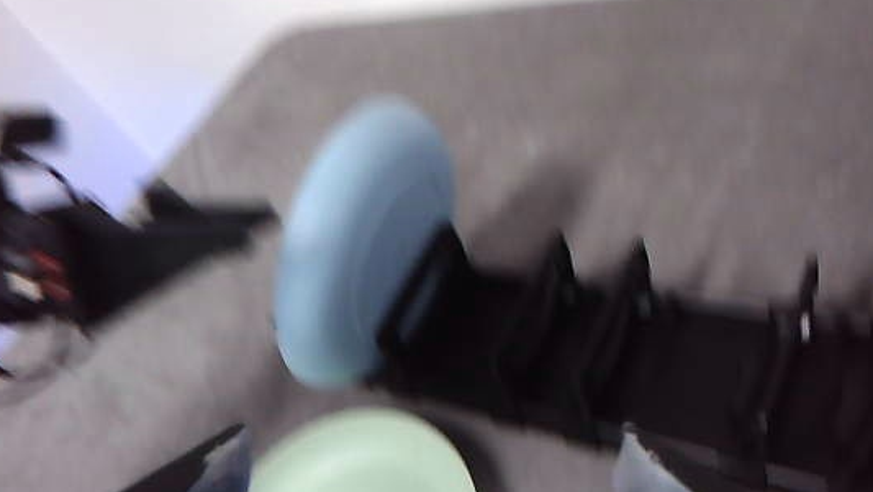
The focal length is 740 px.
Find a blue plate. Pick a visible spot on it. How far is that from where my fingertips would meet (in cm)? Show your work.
Where the fingertips would meet: at (434, 443), depth ≈ 13.4 cm
Blue plate: at (377, 192), depth ≈ 43.2 cm
Ahead = object depth − fingertip depth = 43.2 − 13.4 = 29.8 cm
Right of the fingertips ≈ -3.4 cm
Down from the fingertips ≈ -8.9 cm
Straight-line distance = √(ahead² + right² + down²) = √(29.8² + (-3.4)² + (-8.9)²) = 31.3 cm
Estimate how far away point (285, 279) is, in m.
0.415
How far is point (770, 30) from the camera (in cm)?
61.4
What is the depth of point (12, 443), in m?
0.706
